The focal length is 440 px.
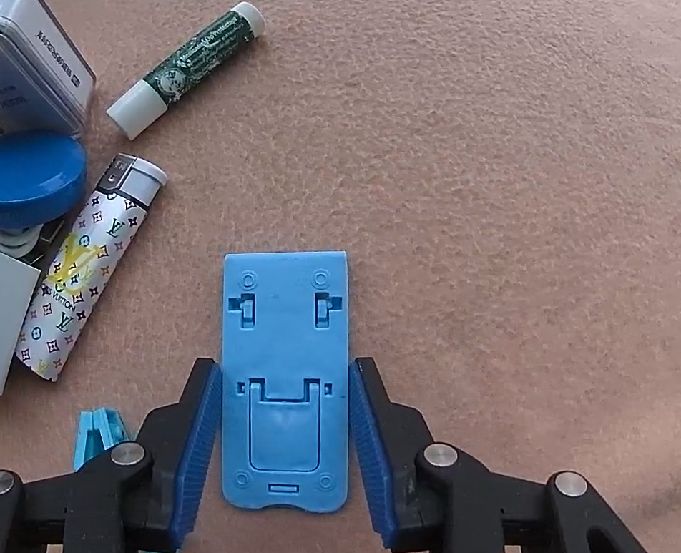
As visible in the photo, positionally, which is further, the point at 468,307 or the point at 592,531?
the point at 468,307

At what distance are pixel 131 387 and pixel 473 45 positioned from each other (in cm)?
18.3

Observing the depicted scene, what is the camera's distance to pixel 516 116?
15.2 centimetres

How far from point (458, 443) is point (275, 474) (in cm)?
5.5

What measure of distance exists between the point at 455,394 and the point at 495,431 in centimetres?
1.8

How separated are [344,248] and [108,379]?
88mm

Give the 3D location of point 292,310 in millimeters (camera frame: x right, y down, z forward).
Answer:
(-14, 10, 126)

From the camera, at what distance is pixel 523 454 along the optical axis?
12.4cm

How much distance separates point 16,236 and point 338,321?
0.373 feet

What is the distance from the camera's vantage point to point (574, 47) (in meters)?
0.163

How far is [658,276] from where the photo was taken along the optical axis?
0.455ft

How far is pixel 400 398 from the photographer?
12.8 centimetres

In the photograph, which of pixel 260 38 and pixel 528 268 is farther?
pixel 260 38

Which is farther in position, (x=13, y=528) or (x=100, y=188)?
(x=100, y=188)

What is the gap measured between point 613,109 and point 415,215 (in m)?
0.109

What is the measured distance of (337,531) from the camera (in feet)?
0.388

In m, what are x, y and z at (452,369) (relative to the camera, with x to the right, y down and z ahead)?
(0.035, 0.028, 0.130)

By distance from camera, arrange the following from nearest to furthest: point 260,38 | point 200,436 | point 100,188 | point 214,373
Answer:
point 200,436
point 214,373
point 100,188
point 260,38

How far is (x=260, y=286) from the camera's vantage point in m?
0.127

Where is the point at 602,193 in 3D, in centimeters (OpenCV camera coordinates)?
(10.1, -3.0, 14.5)

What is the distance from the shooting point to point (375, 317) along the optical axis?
0.134 metres

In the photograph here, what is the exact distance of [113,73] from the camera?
155 millimetres

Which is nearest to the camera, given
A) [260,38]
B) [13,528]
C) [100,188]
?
[13,528]
